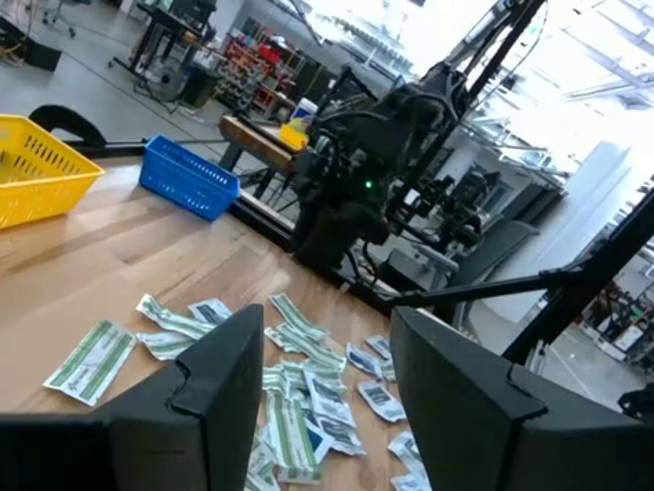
Query: Does sliding the pale green-striped strip packet seen at 83,377 across to the white packet seen at 381,400 bring it closer to the camera or take it farther from the camera?
Result: Farther
Query: The white packet seen at 381,400 doesn't move. Which way, right or left, does the pale green-striped strip packet seen at 83,377 need to travel in the image to reach it?
Result: Right
Query: The gripper should steer clear of the pale green-striped strip packet seen at 83,377. Does that mean moving down or up in the image?
Result: Up
